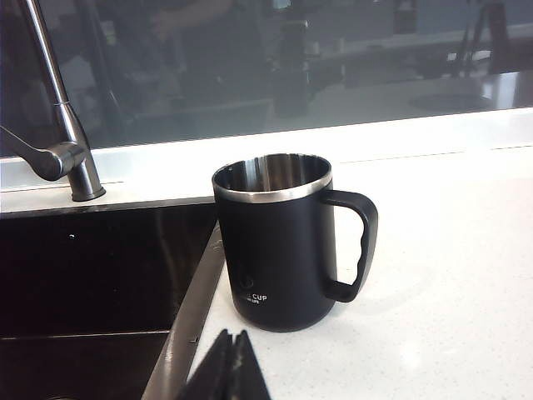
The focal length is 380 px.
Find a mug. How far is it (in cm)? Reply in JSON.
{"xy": [280, 242], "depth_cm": 23.9}
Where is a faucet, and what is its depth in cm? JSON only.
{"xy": [59, 100], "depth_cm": 53.6}
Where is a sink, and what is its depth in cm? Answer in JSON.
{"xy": [92, 267], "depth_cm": 53.0}
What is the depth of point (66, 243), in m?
0.521
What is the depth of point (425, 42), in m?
0.552
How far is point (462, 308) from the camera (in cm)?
27.6
